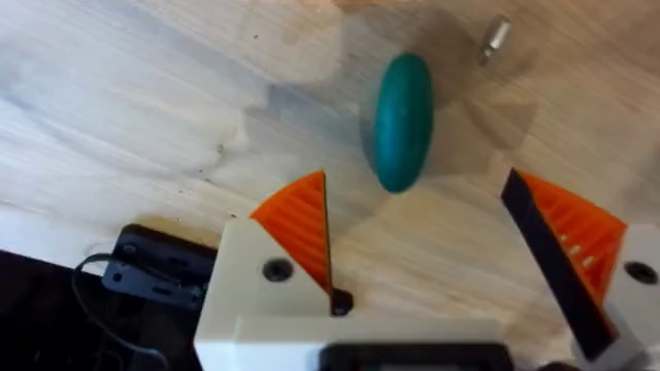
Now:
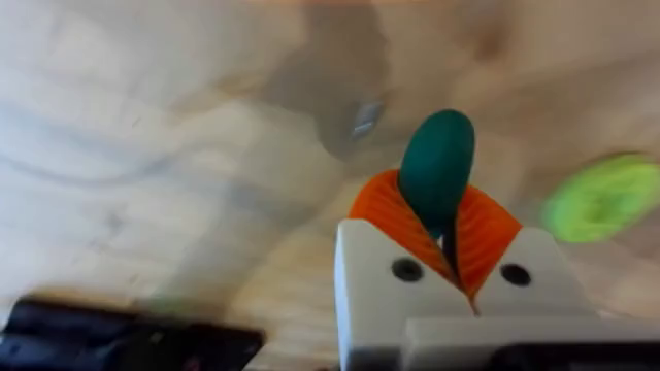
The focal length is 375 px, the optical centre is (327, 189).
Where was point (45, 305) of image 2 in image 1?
[149, 235]
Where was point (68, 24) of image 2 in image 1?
out of view
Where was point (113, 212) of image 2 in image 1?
[222, 137]
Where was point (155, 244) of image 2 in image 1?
[256, 177]
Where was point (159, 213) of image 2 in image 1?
[265, 141]
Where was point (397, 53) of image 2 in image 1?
out of view
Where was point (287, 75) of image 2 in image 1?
out of view
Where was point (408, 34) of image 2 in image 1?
out of view
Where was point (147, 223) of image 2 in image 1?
[253, 151]
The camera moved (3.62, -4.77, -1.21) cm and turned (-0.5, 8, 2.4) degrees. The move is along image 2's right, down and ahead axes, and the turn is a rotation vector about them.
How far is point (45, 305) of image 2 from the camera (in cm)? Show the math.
Match in image 1: (149, 235)
Lens distortion: small
With the camera's turn undone = (149, 235) rotated by (0.5, -8, -2.4) degrees = (82, 244)
Parallax in y = 244 - 305 = -61 px
Pixels from centre = 244 - 189 = 55 px
Depth = (focal length * move down - pixels from centre * move ahead) / parallax = (375 * (-4.77) - 55 * (-1.21)) / (-61) = (-1788.75 - (-66.55)) / (-61) = -1722.2 / (-61) = 28.2 cm
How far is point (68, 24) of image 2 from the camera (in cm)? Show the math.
Match in image 1: out of view, so can't triangulate
Depth by eye ≈ 17.3 cm
